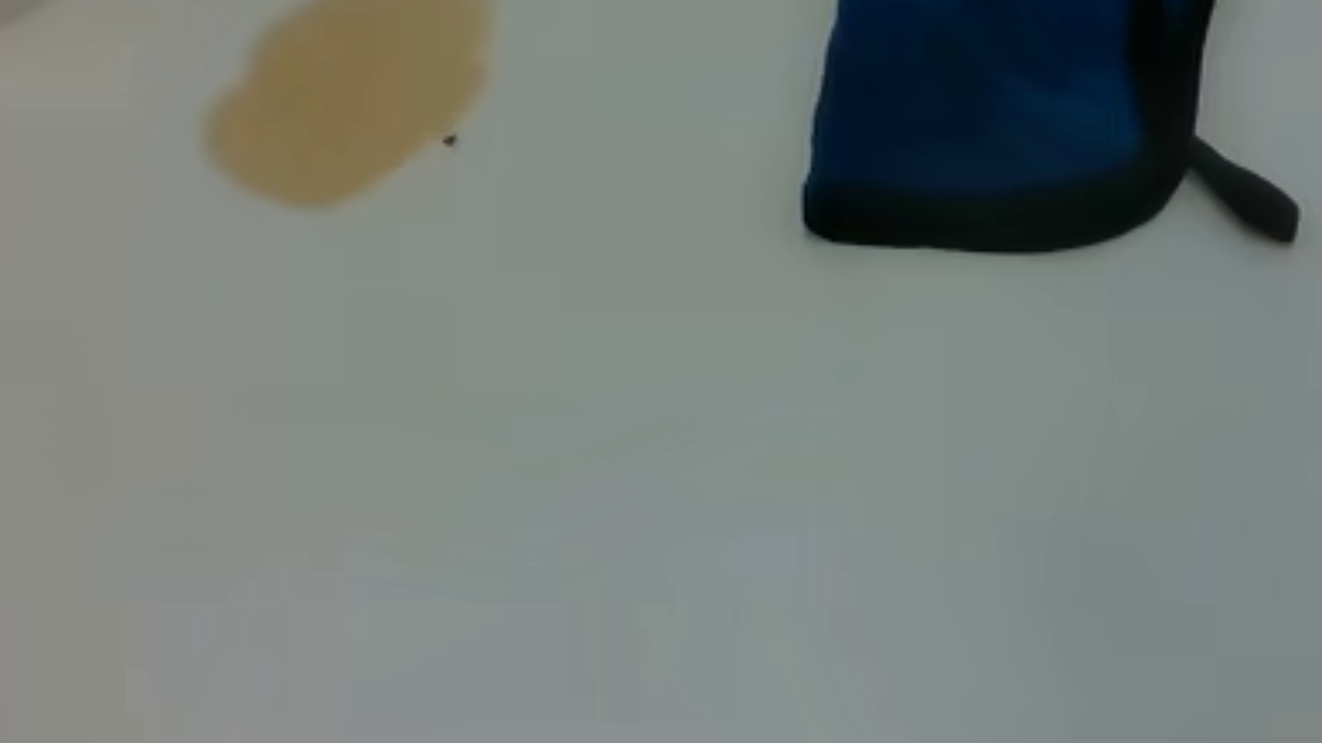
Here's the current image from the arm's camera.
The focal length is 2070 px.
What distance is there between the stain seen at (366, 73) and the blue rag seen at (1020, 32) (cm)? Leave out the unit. 19.5
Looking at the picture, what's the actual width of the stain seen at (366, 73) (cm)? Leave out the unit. 9.5
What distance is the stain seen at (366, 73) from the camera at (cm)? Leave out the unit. 62.3
